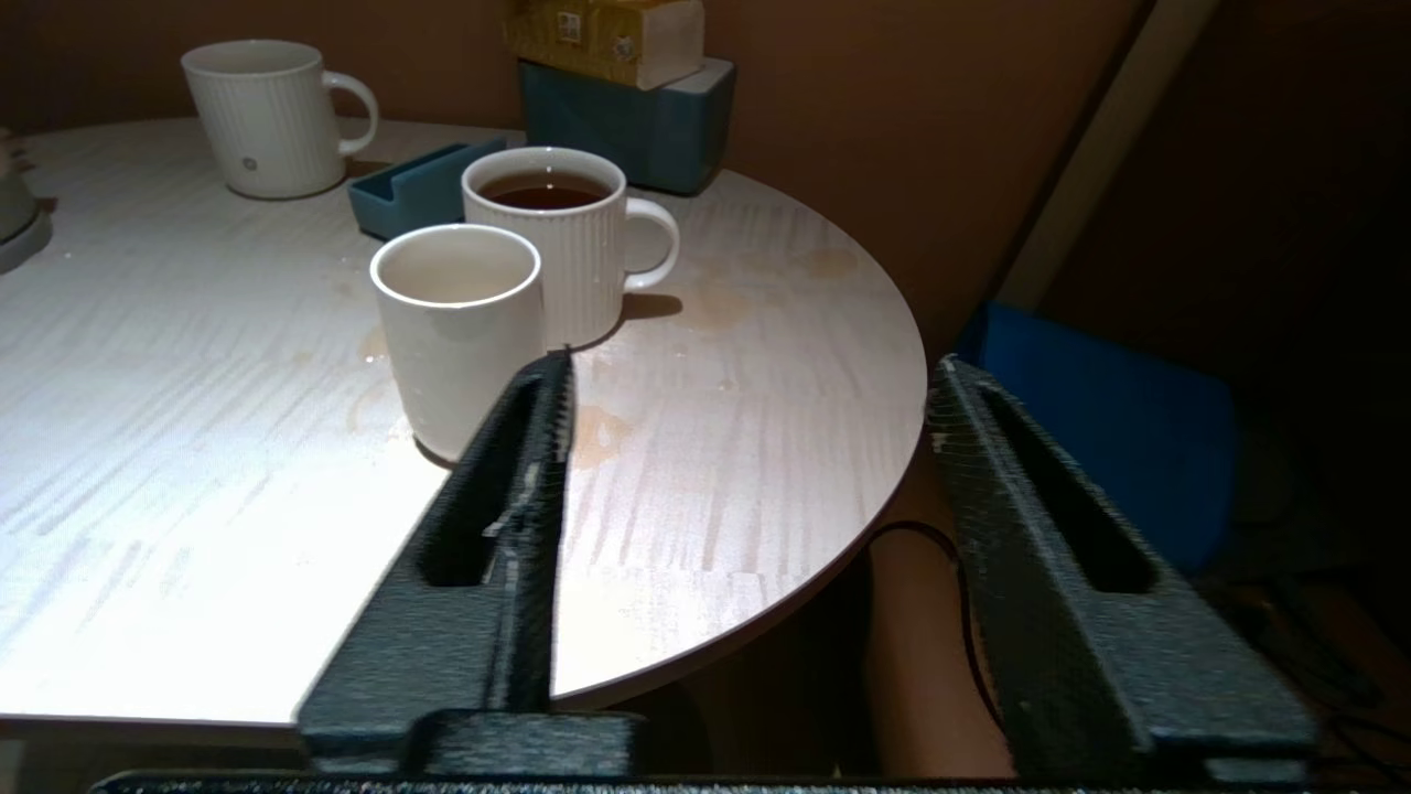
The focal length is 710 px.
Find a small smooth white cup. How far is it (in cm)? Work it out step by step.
Location: (453, 271)
Endpoints: (389, 356), (542, 320)
Apparent size = √((542 - 389)² + (356 - 320)²) = 157 px
Actual size ≈ 6.9 cm
Distance = focal length · actual size / apparent size = 710 · 6.9 / 157 = 31.2 cm
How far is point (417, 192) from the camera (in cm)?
50.0
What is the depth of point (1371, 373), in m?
0.70
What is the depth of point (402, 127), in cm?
69.6
